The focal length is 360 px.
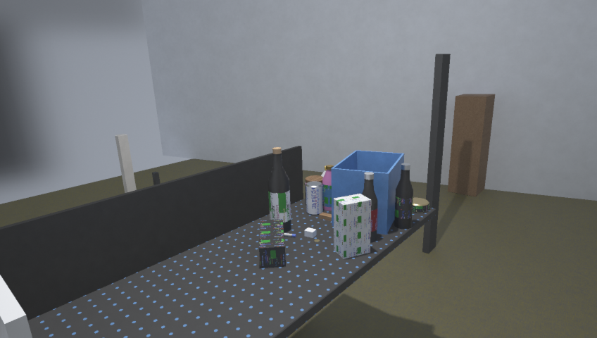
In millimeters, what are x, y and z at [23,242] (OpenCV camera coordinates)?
(-775, 207, 1016)

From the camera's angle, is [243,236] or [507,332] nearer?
[243,236]

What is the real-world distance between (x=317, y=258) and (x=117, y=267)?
2.268ft

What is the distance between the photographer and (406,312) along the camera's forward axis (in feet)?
6.93

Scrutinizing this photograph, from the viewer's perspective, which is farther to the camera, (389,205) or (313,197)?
(313,197)

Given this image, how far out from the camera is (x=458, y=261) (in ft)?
8.62

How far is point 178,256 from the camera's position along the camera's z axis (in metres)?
1.15

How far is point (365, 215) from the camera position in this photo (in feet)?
3.56

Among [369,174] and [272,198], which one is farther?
[272,198]

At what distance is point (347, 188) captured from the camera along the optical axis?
1260 millimetres

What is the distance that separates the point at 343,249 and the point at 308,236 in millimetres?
185

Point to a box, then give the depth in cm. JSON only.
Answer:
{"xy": [352, 225], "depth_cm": 107.8}

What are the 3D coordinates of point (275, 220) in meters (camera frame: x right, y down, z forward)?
(-0.078, 0.176, 1.226)

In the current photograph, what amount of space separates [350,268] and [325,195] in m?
0.45

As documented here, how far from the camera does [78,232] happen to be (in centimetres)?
112.0

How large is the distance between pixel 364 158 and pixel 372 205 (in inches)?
15.51

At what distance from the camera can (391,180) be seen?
1233 millimetres

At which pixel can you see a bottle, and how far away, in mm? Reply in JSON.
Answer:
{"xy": [403, 199], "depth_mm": 1251}

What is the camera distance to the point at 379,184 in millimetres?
1207
